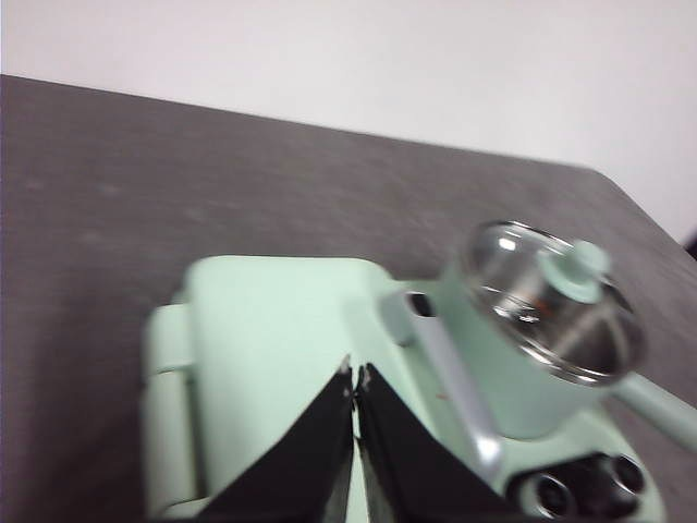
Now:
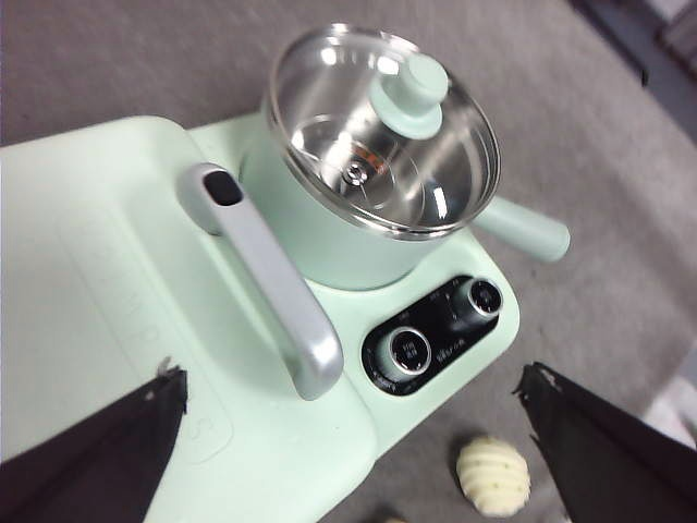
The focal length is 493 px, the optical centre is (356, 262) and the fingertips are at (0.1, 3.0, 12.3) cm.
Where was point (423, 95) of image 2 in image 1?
[588, 266]
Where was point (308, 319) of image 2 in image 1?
[478, 417]
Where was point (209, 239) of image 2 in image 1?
[398, 350]
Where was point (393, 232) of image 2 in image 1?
[553, 368]
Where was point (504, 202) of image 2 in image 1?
[645, 380]
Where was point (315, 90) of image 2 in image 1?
[492, 265]
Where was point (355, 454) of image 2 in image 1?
out of view
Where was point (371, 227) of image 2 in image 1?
[535, 358]
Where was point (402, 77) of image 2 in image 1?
[569, 256]
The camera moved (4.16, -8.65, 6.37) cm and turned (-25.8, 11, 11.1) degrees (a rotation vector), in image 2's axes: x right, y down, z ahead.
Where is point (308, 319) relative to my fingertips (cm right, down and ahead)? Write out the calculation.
Same point in image 1: (478, 417)
Lens distortion: small
With the camera's turn undone = (478, 417) rotated by (25.8, -11, -11.1) degrees = (383, 173)
Disparity in y = 173 - 319 = -146 px
Pixels from centre = 173 - 262 = -89 px
Depth = (focal length * move down - pixels from centre * move ahead) / disparity = (493 * (-8.65) - (-89) * 6.37) / (-146) = (-4264.45 - (-566.93)) / (-146) = -3697.52 / (-146) = 25.3 cm
Right of the camera = (x - centre x) * depth / focal length = (308 - 356) * 25.3 / 493 = -2.5 cm
Down from the camera = (y - centre y) * depth / focal length = (319 - 262) * 25.3 / 493 = 2.9 cm
Offset = (right, down, depth) - fingertips = (-2.5, 2.9, 25.3) - (0.1, 3.0, 12.3) = (-2.6, -0.1, 13.0) cm
Between the fingers? no
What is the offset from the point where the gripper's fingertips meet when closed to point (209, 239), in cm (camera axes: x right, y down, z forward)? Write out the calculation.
Same point in image 1: (398, 350)
Lens distortion: small
With the camera's turn undone = (398, 350) rotated by (25.8, -11, -11.1) degrees = (296, 124)
Disparity in y = 124 - 239 = -115 px
Pixels from centre = 124 - 262 = -138 px
Depth = (focal length * move down - pixels from centre * move ahead) / disparity = (493 * (-8.65) - (-138) * 6.37) / (-115) = (-4264.45 - (-879.06)) / (-115) = -3385.39 / (-115) = 29.4 cm
Right of the camera = (x - centre x) * depth / focal length = (209 - 356) * 29.4 / 493 = -8.8 cm
Down from the camera = (y - centre y) * depth / focal length = (239 - 262) * 29.4 / 493 = -1.4 cm
Offset = (right, down, depth) - fingertips = (-8.8, -1.4, 29.4) - (0.1, 3.0, 12.3) = (-8.9, -4.4, 17.1) cm
Between the fingers? no
